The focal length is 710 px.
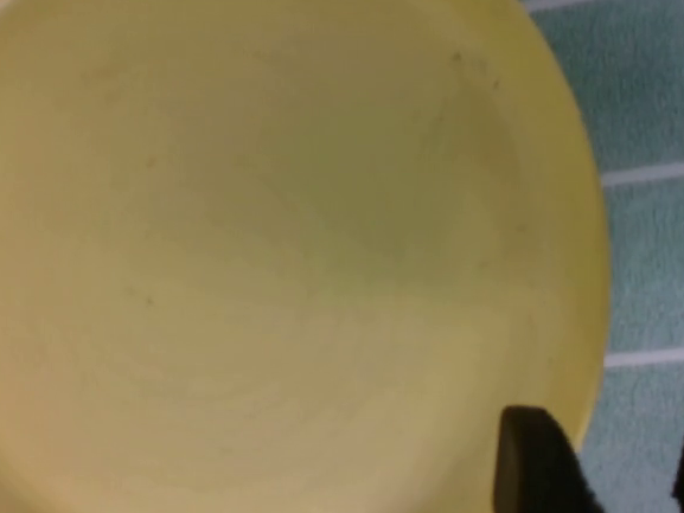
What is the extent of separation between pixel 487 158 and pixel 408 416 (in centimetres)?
7.3

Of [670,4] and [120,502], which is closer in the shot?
[670,4]

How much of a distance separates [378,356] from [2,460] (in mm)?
122

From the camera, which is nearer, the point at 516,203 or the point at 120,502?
the point at 516,203

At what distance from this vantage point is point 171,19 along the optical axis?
0.643ft

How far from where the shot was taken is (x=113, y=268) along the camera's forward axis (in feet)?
0.678

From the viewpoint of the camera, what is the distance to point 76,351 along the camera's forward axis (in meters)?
0.211

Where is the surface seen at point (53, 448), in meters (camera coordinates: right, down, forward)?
(-0.087, 0.058, 0.216)

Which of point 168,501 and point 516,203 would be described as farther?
point 168,501

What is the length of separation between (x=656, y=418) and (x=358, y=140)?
0.108 meters

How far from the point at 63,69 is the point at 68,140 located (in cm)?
2.0

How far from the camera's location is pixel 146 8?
0.197m

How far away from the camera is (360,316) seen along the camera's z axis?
0.644 ft

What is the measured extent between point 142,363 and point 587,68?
147 millimetres

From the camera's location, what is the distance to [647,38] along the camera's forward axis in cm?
18.4

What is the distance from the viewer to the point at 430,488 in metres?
0.198

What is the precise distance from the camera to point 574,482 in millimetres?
88

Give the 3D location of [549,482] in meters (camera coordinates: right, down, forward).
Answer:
(0.025, 0.027, 0.088)

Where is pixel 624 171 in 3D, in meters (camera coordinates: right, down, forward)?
(0.073, -0.022, 0.188)

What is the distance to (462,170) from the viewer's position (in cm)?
18.7

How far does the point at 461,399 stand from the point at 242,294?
0.067 meters
